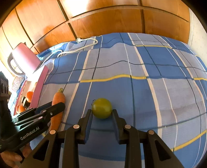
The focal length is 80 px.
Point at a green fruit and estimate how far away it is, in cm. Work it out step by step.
Position in the image: (102, 108)
Opposite edges: (101, 97), (102, 118)
Apparent size = √((102 − 101)² + (118 − 97)²) = 21 px
Actual size ≈ 3.2 cm
Distance from the camera = focal length × actual size ÷ apparent size = 80 × 3.2 ÷ 21 = 12.2 cm
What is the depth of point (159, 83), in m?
0.137
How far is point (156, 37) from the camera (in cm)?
25.0
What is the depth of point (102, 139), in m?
0.108
